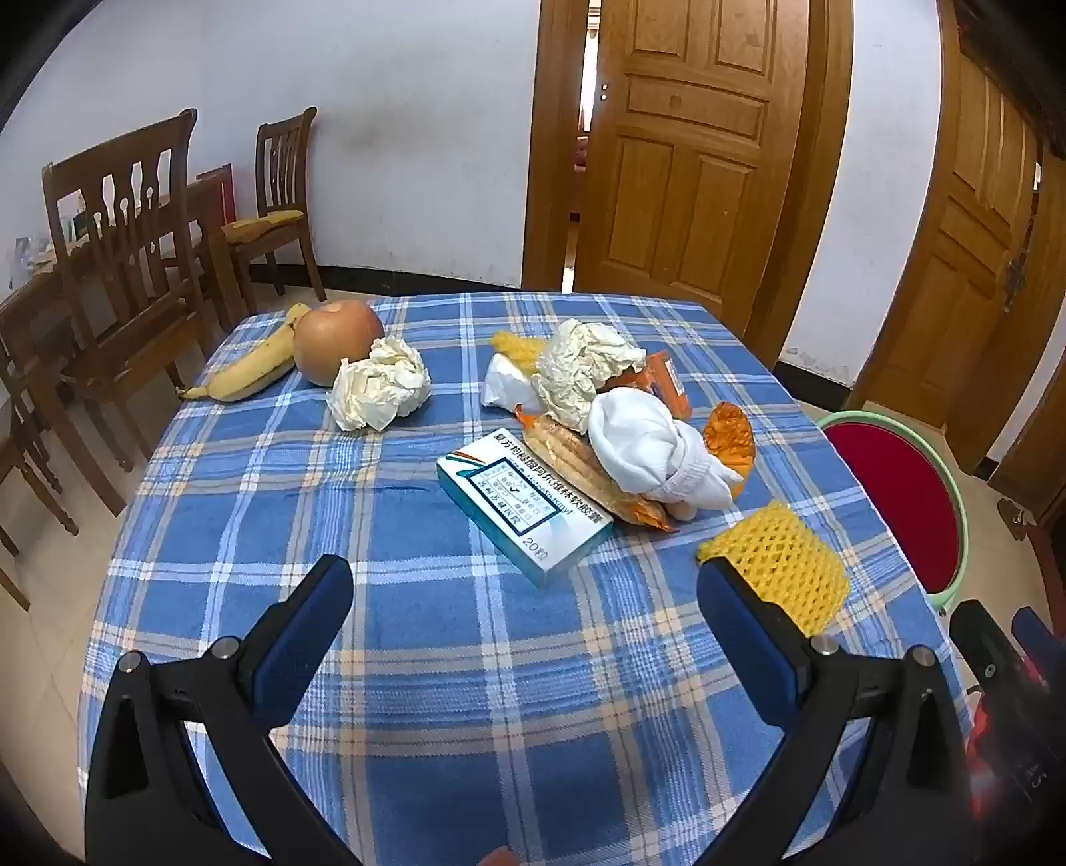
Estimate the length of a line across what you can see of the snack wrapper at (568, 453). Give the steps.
True size ≈ 9.8 cm
Edge pixels: (518, 410), (656, 530)
Size in pixels = √((656 − 518)² + (530 − 410)²) = 183 px
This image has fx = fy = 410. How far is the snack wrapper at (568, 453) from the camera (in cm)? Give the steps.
Depth = focal length × true size / size in pixels = 410 × 9.8 / 183 = 22.0 cm
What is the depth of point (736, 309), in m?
1.409
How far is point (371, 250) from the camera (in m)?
1.543
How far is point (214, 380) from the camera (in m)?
0.259
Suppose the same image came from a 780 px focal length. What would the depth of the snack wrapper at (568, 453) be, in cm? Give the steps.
Depth = focal length × true size / size in pixels = 780 × 9.8 / 183 = 41.8 cm
